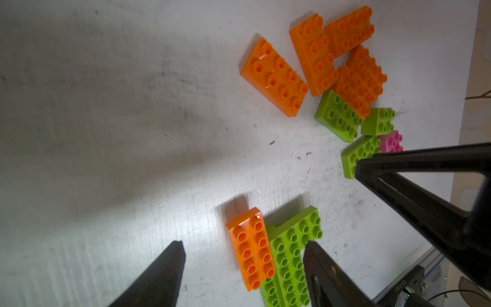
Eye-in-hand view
Looking down the gripper's axis, the fingertips are behind the small green square brick at pixel [364, 148] by 5.3 in.
To reach the orange brick at pixel [266, 70], the hand has to go right.
The end-effector-frame vertical offset from the gripper line to the orange brick at pixel [266, 70] comes out to 3.2 in up.
The sideways and vertical offset from the gripper's axis to the pink brick at pixel [391, 140] is 7.5 in right and 0.1 in up.
The lateral shift required before the jaws line up with the small green square brick at pixel [364, 148] is 6.0 in right.
